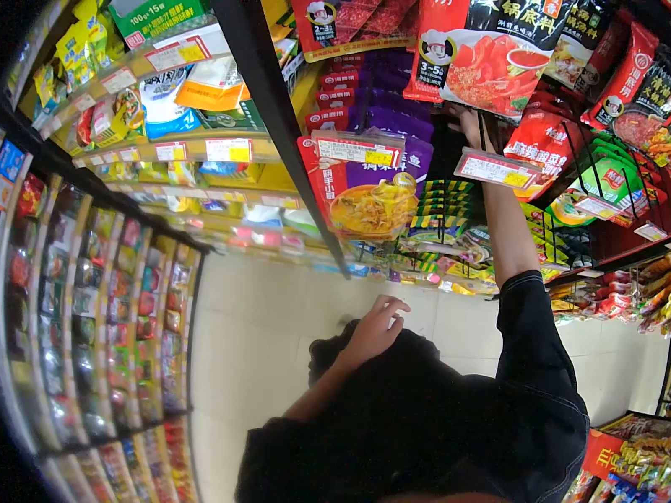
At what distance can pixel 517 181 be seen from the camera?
0.239m

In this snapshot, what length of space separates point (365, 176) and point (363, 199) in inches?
2.09

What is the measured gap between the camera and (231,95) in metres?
0.268

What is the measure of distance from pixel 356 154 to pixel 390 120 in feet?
0.393

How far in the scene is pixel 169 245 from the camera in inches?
50.13

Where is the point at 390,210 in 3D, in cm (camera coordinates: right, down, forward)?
(9.8, -7.3, 45.1)

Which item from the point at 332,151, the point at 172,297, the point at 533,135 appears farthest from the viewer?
the point at 172,297

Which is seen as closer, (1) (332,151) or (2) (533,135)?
(1) (332,151)

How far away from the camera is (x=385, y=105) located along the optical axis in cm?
33.5

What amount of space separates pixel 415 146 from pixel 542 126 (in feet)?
0.896

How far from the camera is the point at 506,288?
1.025ft

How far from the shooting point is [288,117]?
0.290m

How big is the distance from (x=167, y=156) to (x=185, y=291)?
4.424 feet

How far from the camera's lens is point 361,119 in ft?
1.166

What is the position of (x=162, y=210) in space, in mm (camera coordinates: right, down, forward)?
(-745, -168, 909)

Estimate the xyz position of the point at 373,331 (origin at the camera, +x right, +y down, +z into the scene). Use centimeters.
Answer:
(7.0, 15.2, 46.8)

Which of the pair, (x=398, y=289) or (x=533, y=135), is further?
(x=398, y=289)

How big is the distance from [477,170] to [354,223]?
0.269m

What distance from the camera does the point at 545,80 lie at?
0.298m

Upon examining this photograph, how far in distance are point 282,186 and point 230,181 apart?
0.129 m

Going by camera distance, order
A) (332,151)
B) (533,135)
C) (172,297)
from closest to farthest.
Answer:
(332,151) < (533,135) < (172,297)

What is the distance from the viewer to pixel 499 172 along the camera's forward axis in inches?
9.32
